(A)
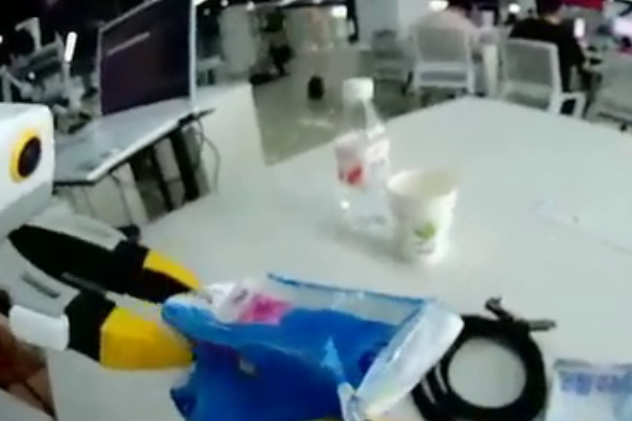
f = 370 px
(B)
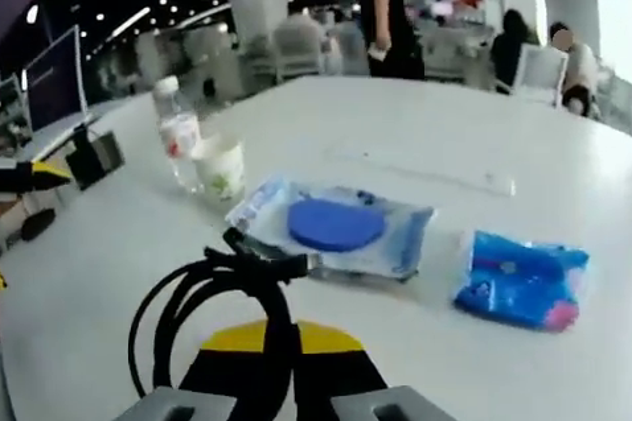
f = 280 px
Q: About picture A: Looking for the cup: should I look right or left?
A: right
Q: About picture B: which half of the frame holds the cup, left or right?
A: left
